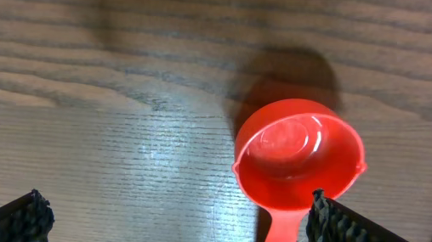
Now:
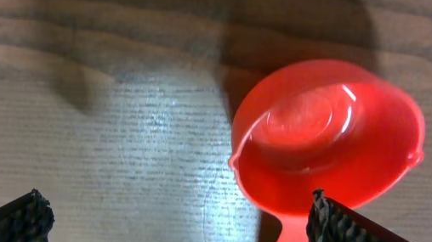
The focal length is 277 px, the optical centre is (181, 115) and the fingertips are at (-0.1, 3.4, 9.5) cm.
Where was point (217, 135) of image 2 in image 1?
[224, 150]
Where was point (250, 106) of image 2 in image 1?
[247, 129]
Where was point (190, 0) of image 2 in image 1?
[207, 56]
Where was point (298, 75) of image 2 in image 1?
[283, 107]
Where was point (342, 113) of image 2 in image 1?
[314, 136]
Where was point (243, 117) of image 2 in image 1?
[242, 137]
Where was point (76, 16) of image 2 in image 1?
[128, 65]
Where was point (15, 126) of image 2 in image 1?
[76, 140]
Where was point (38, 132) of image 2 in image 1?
[93, 144]
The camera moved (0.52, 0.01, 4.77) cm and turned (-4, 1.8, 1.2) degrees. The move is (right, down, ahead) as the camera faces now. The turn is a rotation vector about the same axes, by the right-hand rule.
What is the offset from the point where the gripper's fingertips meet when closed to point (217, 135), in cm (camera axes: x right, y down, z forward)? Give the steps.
In image 1: (224, 150)
Lens distortion: small
Corrected for the turn = (224, 150) rotated by (4, -1.8, -1.2) degrees = (215, 130)
Parallax in y = 130 - 135 = -5 px, too small to triangulate
Depth by eye ≈ 12.9 cm
Right of the camera = (x - centre x) · depth / focal length = (217 - 181) · 12.9 / 277 = 1.7 cm
Down from the camera = (y - centre y) · depth / focal length = (135 - 115) · 12.9 / 277 = 0.9 cm
Offset = (right, down, depth) - fingertips = (1.7, 0.9, 12.9) - (-0.1, 3.4, 9.5) = (1.8, -2.5, 3.4) cm
Between the fingers? no
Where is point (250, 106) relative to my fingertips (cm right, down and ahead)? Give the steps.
In image 1: (247, 129)
Lens distortion: small
Corrected for the turn = (247, 129) rotated by (4, -1.8, -1.2) degrees = (238, 108)
Parallax in x = 238 - 250 = -12 px
Pixels from centre = 238 - 181 = 57 px
Depth = (focal length · move right - pixels from centre · move ahead) / parallax = (277 · 0.52 - 57 · 4.77) / (-12) = (144.04 - 271.89) / (-12) = -127.85 / (-12) = 10.7 cm
Right of the camera = (x - centre x) · depth / focal length = (250 - 181) · 10.7 / 277 = 2.7 cm
Down from the camera = (y - centre y) · depth / focal length = (106 - 115) · 10.7 / 277 = -0.3 cm
Offset = (right, down, depth) - fingertips = (2.7, -0.3, 10.7) - (-0.1, 3.4, 9.5) = (2.8, -3.7, 1.2) cm
Between the fingers? no
